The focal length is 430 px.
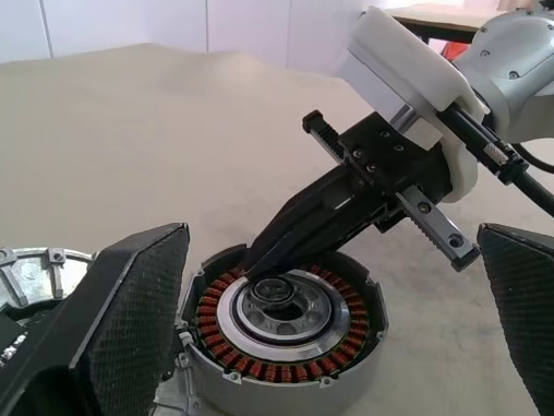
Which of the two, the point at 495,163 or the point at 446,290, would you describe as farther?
the point at 446,290

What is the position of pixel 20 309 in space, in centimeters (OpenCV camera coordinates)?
(-6.7, 2.7, 11.5)

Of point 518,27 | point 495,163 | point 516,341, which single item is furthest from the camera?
point 518,27

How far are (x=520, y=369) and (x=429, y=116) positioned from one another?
84mm

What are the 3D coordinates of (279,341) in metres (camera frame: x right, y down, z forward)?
(0.001, 0.048, 0.154)

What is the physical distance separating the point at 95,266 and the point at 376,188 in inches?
5.04

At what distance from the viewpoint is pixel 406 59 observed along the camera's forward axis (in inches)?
5.19

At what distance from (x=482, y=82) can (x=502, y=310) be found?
14.3cm

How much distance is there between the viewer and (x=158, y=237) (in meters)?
0.08

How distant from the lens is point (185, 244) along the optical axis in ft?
0.34

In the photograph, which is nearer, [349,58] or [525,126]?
[349,58]

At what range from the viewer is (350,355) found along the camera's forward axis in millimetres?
149

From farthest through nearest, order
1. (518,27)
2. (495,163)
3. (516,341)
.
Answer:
1. (518,27)
2. (495,163)
3. (516,341)

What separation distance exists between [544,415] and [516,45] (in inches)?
7.23

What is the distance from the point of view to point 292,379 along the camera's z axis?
5.62 inches

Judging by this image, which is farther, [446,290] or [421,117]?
[446,290]

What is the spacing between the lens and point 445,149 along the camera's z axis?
6.79 inches

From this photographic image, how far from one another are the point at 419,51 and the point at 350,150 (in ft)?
0.20

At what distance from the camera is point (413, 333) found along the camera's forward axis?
18.6 cm

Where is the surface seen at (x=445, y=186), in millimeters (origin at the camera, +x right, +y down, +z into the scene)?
(76, -10, 190)

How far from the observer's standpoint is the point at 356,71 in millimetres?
145

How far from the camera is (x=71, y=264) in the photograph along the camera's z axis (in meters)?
0.13

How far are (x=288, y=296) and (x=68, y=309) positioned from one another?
0.11 meters
